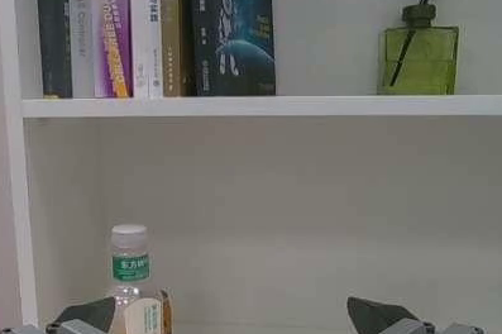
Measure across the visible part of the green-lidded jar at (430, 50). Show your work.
Physical size ~ 9.3 cm
Opposite edges: (382, 47), (457, 52)
Apparent size = sqrt((457 - 382)**2 + (52 - 47)**2) = 75 px
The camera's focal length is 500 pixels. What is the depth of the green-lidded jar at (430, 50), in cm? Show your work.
Depth = focal length * physical size / apparent size = 500 * 9.3 / 75 = 62.0 cm
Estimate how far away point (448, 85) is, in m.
0.644
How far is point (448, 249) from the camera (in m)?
0.718
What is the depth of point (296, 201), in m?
0.732
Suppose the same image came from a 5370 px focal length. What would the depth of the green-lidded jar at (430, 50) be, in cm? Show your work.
Depth = focal length * physical size / apparent size = 5370 * 9.3 / 75 = 665.9 cm
